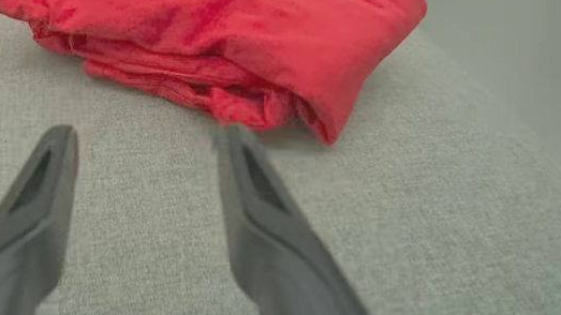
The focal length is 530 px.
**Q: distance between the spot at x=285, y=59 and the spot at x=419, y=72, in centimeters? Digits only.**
10.8

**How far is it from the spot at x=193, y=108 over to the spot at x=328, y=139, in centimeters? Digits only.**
6.4

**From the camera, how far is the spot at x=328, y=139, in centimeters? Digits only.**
25.7

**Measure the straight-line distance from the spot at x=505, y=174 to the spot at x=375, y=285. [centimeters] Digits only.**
9.2

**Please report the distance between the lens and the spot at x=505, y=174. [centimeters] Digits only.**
27.1

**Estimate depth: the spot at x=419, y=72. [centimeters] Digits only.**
31.9

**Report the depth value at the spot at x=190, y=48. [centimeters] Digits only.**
24.6

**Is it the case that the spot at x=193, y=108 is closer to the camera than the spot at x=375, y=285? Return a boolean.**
False

